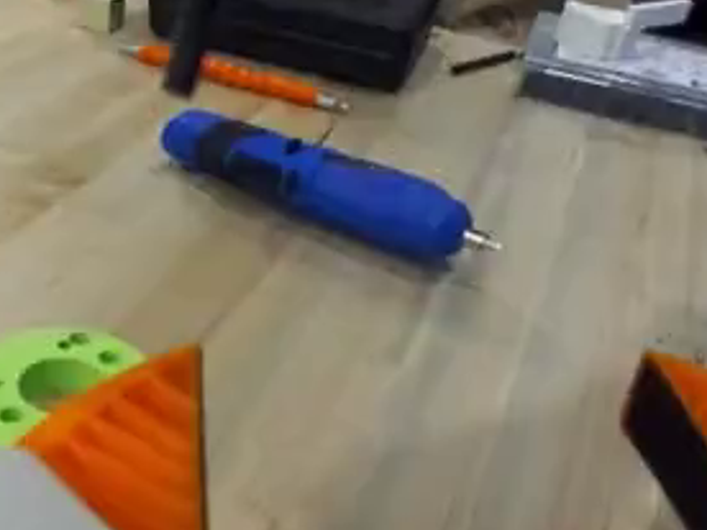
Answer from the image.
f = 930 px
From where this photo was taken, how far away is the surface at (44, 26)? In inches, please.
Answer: About 31.6 in from the camera.
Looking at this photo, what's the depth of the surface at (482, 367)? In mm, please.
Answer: About 496 mm from the camera.
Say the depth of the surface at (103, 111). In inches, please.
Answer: 26.5 in.
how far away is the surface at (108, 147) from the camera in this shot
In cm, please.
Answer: Somewhere near 62.5 cm.
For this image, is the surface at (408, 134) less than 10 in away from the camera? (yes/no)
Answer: no
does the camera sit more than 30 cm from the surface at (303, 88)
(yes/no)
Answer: yes
